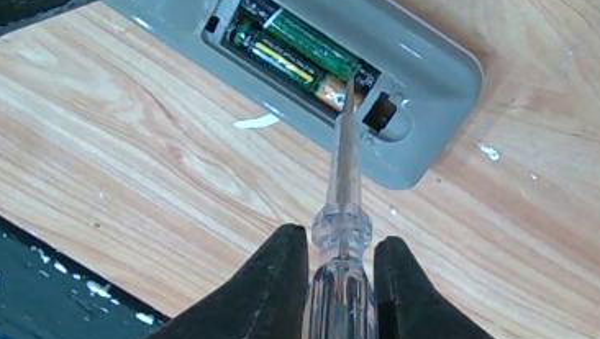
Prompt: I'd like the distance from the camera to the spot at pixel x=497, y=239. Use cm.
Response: approximately 23.1cm

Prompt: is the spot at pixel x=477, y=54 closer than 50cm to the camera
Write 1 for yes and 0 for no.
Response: 1

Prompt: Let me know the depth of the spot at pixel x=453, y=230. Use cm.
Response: approximately 23.6cm

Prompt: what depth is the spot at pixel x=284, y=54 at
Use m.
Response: approximately 0.206m

